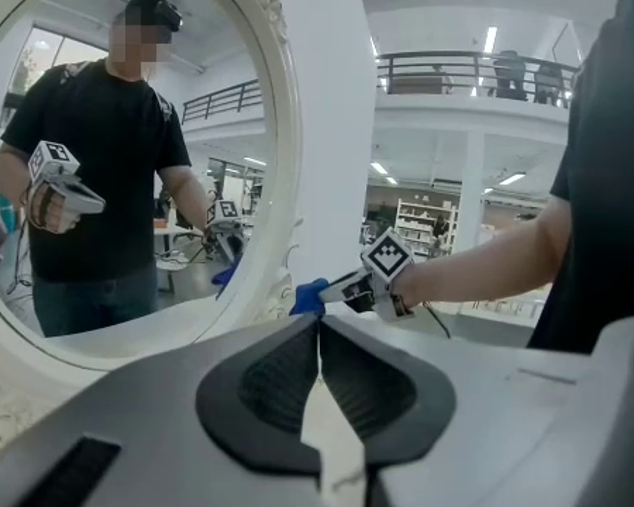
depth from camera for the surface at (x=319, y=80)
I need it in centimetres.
39.3 centimetres
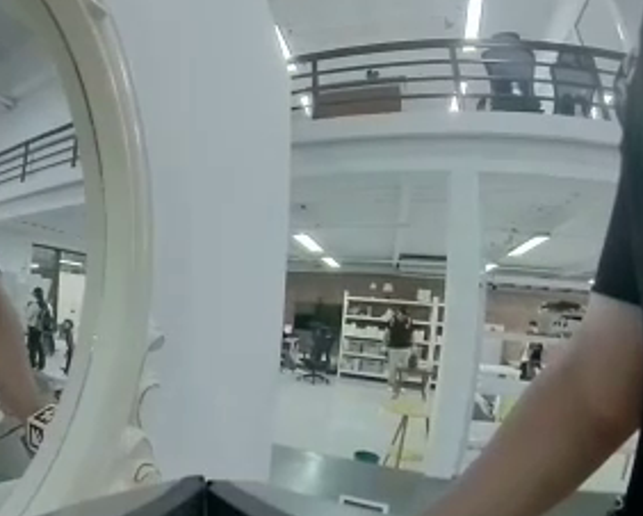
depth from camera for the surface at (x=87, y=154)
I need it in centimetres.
30.2 centimetres
